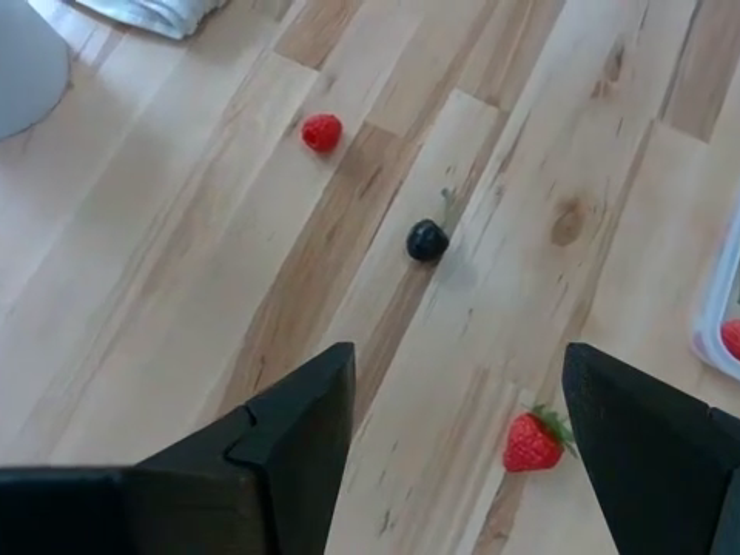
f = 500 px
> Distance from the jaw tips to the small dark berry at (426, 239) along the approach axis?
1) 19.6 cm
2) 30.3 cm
1
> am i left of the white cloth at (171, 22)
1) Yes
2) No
2
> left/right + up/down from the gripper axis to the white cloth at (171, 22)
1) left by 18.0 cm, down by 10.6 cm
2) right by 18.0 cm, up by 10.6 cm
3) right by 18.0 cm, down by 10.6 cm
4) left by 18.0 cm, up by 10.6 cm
4
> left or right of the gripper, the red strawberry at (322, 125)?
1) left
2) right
1
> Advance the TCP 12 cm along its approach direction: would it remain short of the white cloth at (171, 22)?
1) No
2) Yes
2
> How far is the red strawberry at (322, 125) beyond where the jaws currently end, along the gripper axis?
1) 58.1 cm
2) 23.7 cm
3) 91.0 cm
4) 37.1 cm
2
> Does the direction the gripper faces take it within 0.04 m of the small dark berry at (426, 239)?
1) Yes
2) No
1
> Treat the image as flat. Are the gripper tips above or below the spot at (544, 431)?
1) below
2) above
2
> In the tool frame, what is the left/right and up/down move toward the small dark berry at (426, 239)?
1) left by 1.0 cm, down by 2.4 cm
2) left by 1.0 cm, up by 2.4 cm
1
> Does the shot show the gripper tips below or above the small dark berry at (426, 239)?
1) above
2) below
2
